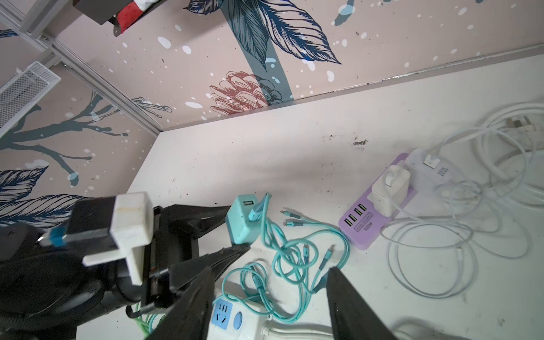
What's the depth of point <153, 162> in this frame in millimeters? 708
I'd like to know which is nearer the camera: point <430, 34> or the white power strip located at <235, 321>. white power strip located at <235, 321>
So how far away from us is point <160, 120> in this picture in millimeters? 810
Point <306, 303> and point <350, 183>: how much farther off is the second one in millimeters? 63
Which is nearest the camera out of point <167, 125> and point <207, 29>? point <207, 29>
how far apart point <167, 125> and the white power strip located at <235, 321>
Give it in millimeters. 768
